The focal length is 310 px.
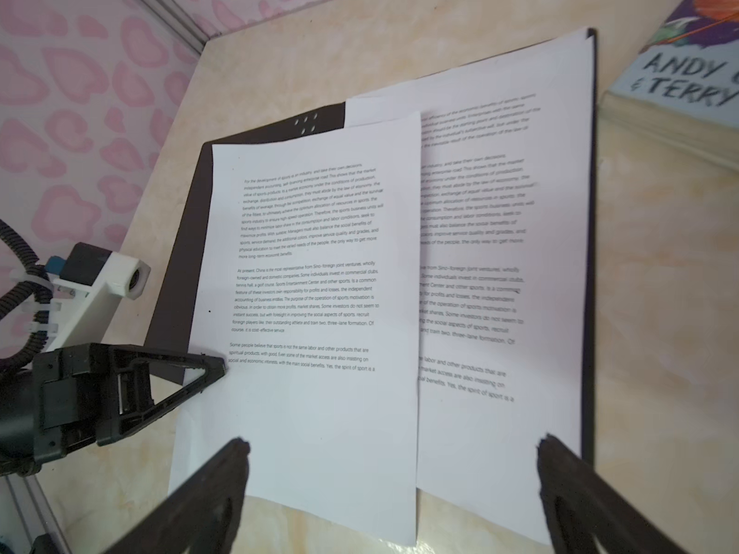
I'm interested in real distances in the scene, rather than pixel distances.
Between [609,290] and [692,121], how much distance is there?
0.304ft

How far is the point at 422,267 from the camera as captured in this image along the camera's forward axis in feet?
0.782

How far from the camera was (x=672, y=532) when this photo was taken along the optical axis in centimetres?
13.7

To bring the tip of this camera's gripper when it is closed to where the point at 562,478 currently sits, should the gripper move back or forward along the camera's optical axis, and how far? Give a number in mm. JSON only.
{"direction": "back", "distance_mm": 18}

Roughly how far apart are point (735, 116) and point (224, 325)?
0.415 m

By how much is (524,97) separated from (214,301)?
1.178ft

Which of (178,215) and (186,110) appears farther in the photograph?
(186,110)

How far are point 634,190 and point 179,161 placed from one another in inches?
22.84

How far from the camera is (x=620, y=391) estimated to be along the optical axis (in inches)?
6.31

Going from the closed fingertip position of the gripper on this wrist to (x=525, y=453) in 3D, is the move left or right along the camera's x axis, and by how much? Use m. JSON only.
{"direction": "right", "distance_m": 0.085}

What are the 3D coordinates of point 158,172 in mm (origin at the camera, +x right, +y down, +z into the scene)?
(-347, -162, 542)

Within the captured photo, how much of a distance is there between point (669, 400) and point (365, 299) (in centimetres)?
19.5

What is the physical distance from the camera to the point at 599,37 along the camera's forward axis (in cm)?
21.3

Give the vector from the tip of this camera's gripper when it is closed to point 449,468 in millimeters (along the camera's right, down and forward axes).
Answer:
(46, 63, 99)

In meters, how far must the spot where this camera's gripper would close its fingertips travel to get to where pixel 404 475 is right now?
0.138

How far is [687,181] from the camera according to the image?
167 mm

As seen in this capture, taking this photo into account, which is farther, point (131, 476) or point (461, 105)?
point (131, 476)

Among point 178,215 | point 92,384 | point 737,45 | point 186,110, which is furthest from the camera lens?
point 186,110

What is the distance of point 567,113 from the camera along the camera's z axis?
208mm

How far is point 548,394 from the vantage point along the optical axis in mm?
174

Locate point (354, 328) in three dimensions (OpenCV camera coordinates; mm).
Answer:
(-11, 39, 257)

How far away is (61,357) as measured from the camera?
226 millimetres

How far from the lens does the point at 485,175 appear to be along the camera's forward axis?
0.231 metres

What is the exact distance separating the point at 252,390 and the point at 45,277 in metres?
0.182

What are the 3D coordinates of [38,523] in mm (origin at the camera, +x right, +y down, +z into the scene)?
(-438, 306, 444)

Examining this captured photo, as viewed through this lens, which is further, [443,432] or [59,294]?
[59,294]

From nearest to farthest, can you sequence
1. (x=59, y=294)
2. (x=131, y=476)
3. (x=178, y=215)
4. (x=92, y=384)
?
(x=92, y=384), (x=59, y=294), (x=131, y=476), (x=178, y=215)
